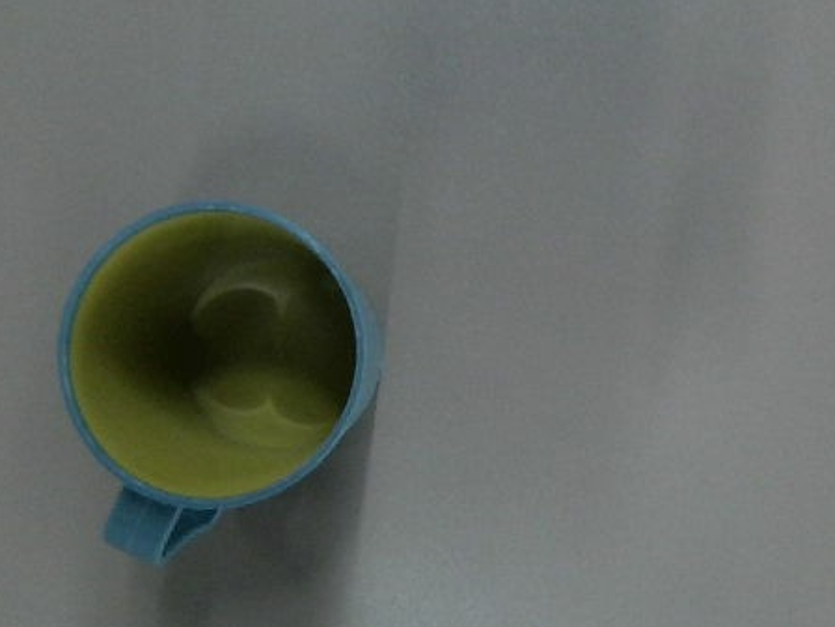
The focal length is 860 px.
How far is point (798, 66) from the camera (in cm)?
34.2
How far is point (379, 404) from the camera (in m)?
0.337
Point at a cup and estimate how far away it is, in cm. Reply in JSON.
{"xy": [220, 348], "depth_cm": 33.0}
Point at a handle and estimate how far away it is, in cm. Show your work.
Location: (150, 529)
Edges: (154, 562), (166, 503)
Span in the image = √((166 - 154)² + (562 - 503)²) = 60 px
Real span ≈ 1.8 cm
Distance = focal length · real span / span in the image = 860 · 1.8 / 60 = 25.8 cm
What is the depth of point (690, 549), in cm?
34.7
